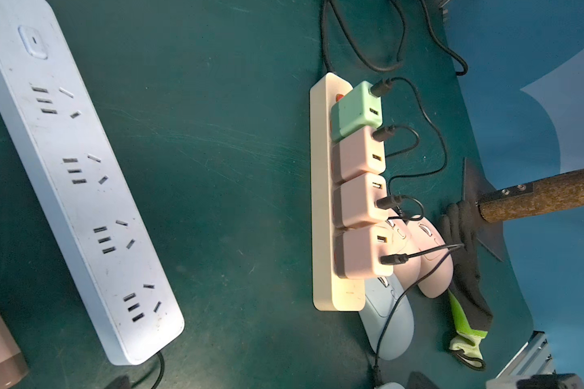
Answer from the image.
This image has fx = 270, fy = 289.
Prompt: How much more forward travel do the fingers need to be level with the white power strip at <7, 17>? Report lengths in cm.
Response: 13.1 cm

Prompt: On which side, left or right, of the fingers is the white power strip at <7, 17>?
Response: Left

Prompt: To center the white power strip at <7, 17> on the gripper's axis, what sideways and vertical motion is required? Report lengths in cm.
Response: Left: 15.2 cm and up: 11.8 cm

